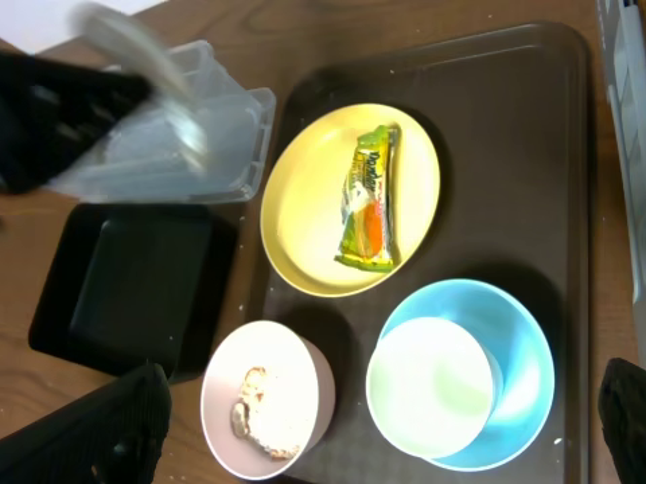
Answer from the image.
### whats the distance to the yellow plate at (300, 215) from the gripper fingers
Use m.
around 0.350 m

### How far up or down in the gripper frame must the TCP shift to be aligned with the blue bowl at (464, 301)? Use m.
down 0.101 m

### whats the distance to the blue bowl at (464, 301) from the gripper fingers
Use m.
around 0.231 m

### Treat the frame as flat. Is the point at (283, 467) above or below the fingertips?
below

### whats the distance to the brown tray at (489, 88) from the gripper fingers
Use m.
around 0.346 m

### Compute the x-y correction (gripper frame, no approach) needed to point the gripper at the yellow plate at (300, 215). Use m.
left 0.076 m / down 0.086 m

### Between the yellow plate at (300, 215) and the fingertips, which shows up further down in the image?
the fingertips

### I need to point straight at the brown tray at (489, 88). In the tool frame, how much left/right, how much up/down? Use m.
right 0.097 m / up 0.034 m

